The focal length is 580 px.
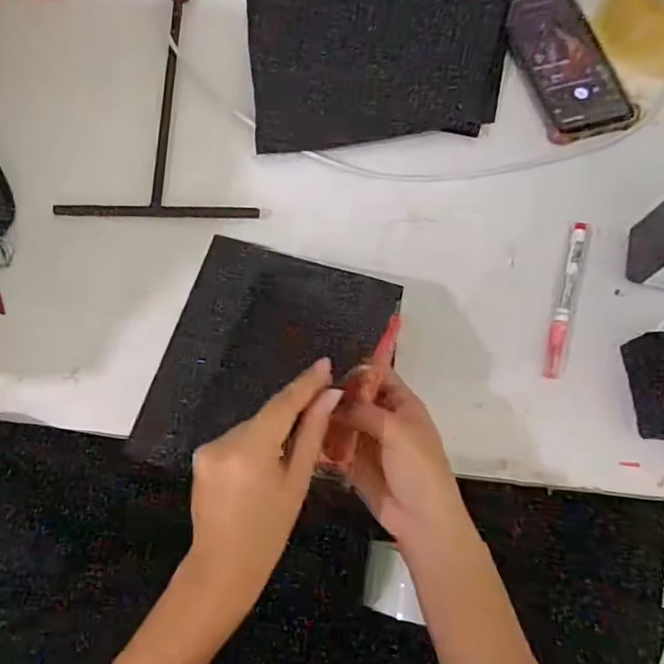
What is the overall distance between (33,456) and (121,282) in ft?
0.516

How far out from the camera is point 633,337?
49.5 centimetres

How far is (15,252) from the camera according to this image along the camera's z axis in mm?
468

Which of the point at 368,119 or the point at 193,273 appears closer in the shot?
the point at 193,273

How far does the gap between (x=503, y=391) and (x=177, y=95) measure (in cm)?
39.1

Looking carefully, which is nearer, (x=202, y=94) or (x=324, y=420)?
(x=324, y=420)

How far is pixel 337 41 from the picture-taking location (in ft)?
1.860

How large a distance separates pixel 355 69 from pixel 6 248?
358 mm

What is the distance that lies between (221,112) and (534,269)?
0.308m

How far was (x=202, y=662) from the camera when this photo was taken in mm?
307

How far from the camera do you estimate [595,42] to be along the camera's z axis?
1.930 ft

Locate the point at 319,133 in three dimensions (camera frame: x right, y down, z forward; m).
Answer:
(-0.017, -0.179, 0.527)

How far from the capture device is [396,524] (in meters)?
0.379

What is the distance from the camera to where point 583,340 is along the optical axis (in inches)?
19.60

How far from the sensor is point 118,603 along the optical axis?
399mm

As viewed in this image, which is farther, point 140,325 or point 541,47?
point 541,47

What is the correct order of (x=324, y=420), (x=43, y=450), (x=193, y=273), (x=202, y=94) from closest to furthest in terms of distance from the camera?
(x=324, y=420) < (x=43, y=450) < (x=193, y=273) < (x=202, y=94)

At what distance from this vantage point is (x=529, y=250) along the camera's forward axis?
51.3 cm

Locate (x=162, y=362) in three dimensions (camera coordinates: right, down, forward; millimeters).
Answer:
(-139, 25, 447)

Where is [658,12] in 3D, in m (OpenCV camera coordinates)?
(0.294, -0.296, 0.592)

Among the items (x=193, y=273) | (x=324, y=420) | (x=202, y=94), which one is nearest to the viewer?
(x=324, y=420)

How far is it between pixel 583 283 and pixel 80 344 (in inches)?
16.48

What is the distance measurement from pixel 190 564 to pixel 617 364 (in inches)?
14.27
